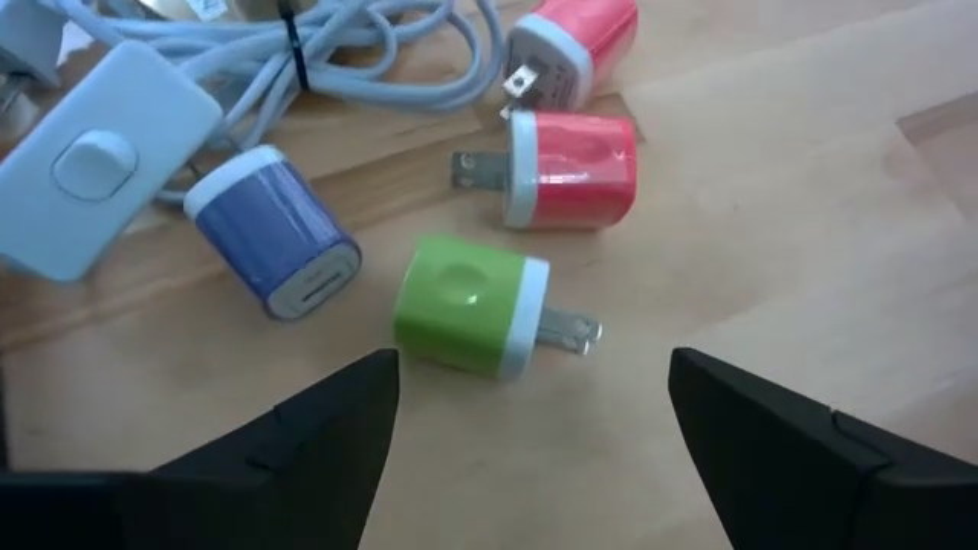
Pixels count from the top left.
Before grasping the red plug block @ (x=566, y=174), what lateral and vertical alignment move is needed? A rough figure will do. right: 0.01 m, up: 0.04 m
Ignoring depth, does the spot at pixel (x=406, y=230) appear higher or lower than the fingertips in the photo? higher
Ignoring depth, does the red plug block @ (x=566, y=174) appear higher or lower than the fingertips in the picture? higher
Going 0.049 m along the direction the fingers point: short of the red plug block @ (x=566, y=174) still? no
